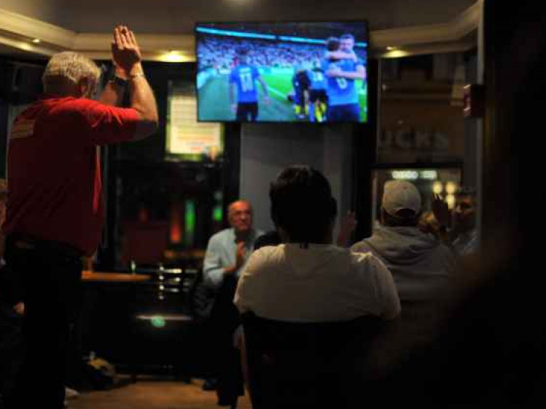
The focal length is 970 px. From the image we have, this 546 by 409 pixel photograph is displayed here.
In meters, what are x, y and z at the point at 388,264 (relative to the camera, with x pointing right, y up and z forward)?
(0.45, -0.23, 3.76)

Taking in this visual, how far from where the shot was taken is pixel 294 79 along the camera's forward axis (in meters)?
7.28

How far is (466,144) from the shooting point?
7188 mm

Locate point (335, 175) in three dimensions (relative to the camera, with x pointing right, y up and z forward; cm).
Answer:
(50, 23, 776)

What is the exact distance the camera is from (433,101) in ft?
24.0

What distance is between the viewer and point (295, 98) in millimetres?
7297

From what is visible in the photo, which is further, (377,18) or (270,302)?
(377,18)

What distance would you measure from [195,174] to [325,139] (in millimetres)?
1120

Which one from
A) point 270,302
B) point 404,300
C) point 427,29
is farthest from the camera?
point 427,29

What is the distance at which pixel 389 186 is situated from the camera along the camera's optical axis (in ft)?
13.5

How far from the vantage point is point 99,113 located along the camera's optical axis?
327cm

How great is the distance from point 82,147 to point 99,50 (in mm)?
4650

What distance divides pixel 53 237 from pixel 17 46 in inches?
166

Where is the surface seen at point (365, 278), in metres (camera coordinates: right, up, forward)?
(0.23, -0.19, 2.42)

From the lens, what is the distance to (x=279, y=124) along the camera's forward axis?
309 inches

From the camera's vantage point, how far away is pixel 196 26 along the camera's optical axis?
7377mm

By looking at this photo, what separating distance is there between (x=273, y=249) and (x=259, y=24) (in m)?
4.95

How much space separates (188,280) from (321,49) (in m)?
2.09

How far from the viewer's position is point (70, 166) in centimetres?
328

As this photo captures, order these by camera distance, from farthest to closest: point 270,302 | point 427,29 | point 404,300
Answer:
1. point 427,29
2. point 404,300
3. point 270,302

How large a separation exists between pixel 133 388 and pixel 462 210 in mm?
2967

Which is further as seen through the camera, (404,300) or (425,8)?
(425,8)

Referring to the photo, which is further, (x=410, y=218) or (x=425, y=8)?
(x=425, y=8)
